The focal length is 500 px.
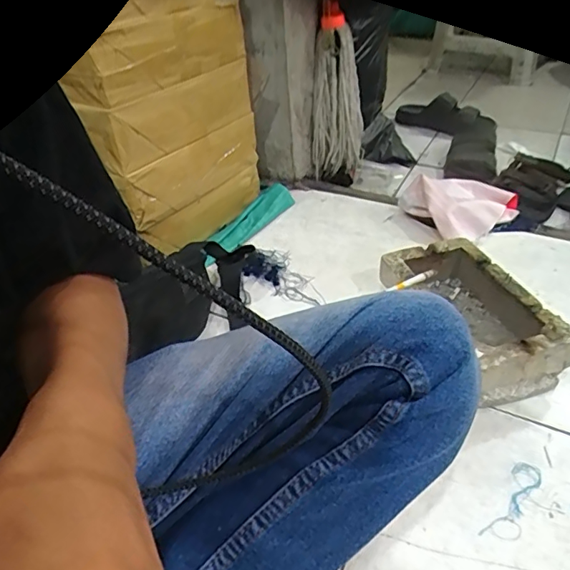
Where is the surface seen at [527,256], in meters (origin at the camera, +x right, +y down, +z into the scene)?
(0.387, -0.045, 0.800)

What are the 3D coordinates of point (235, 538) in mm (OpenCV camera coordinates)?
(-29, 152, 300)

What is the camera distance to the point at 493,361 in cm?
50.3

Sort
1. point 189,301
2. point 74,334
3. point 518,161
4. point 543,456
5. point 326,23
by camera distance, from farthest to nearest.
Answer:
point 518,161 → point 326,23 → point 189,301 → point 543,456 → point 74,334

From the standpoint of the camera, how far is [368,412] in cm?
31.2

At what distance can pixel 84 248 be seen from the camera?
0.318 m

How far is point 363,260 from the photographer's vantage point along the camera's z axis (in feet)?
2.471

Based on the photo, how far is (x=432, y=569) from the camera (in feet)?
1.406

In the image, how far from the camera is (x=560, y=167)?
122.7 centimetres

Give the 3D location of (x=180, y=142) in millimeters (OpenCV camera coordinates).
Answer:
(-154, -209, 735)

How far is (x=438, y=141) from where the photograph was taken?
3.948ft

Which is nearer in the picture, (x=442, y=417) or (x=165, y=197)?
(x=442, y=417)

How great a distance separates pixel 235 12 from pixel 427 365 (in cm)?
64.5

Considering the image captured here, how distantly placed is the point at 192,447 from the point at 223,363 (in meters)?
0.065

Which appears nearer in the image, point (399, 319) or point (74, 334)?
point (74, 334)

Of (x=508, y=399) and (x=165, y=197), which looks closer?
(x=508, y=399)

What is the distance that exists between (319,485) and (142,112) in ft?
1.778

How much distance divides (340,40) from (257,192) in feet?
0.956

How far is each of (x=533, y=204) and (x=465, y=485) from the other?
2.523ft

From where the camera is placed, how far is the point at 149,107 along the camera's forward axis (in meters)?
0.666

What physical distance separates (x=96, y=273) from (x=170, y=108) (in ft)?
1.411

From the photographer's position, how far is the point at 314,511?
30.4 cm

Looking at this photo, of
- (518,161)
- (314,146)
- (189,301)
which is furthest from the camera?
(518,161)
